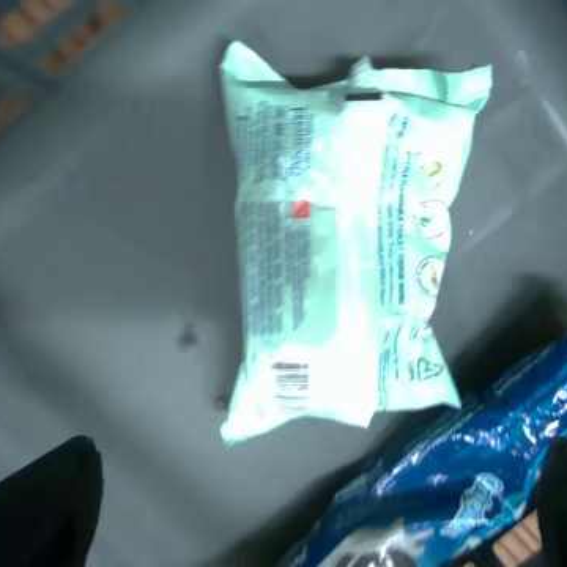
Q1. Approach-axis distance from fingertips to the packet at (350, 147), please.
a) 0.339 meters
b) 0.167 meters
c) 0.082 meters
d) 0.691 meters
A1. c

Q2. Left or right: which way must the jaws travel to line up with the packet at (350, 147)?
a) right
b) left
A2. a

